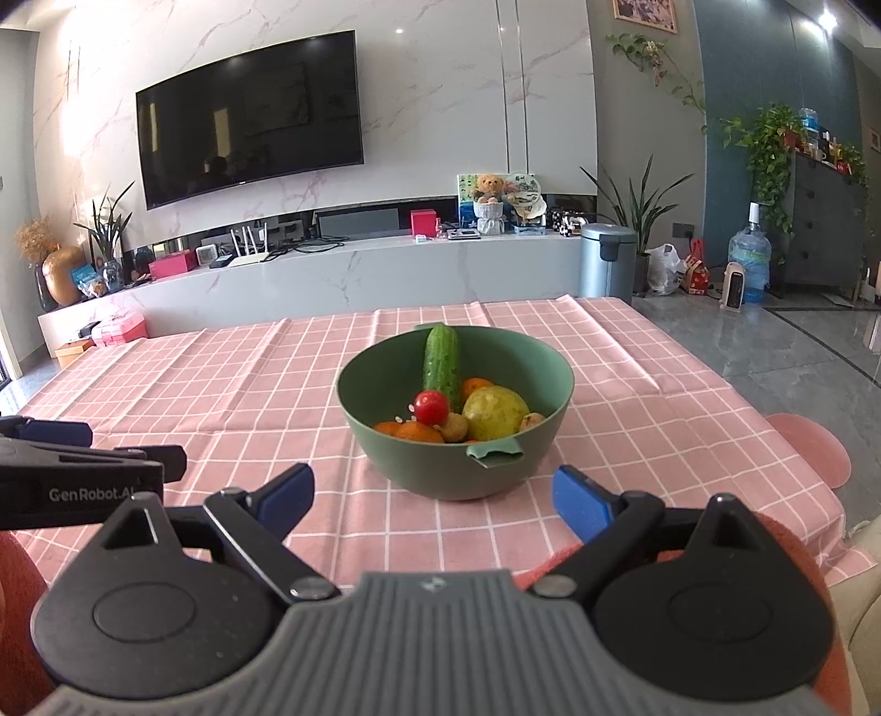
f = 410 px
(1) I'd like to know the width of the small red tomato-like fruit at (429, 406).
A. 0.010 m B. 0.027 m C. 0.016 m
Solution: B. 0.027 m
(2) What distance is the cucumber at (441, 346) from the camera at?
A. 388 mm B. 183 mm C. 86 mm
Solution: A. 388 mm
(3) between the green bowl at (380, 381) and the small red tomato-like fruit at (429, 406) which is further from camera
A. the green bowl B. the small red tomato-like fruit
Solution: A. the green bowl
